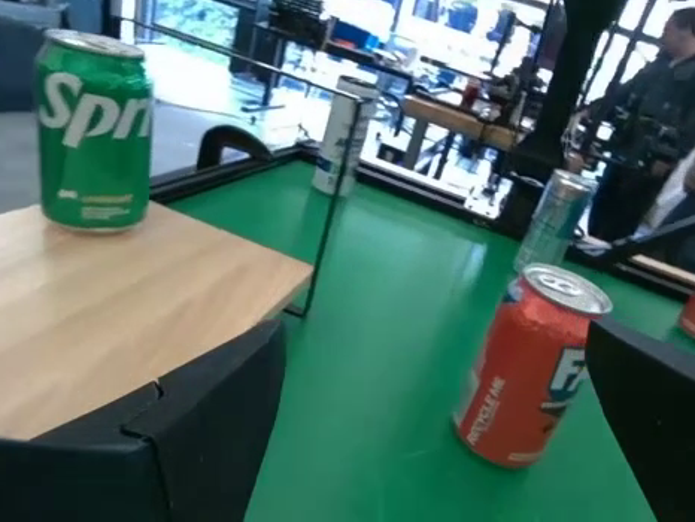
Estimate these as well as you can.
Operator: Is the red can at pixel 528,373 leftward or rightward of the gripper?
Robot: Pretty sure it's right.
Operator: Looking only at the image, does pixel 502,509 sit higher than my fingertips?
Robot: No.
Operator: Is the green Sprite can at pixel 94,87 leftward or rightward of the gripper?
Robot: Pretty sure it's left.
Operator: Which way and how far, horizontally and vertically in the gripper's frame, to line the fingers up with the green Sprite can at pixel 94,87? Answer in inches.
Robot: Shift 7.5 inches left and 2.1 inches up.
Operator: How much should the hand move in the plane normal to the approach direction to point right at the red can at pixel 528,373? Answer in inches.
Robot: Shift 2.8 inches right and 4.3 inches down.
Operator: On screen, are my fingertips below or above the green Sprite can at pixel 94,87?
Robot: In the shot, the fingertips are below the green Sprite can at pixel 94,87.
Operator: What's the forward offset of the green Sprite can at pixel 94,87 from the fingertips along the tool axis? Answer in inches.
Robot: 8.3 inches or so.
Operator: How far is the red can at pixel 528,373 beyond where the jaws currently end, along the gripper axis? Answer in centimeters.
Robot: Still 15.3 centimeters.
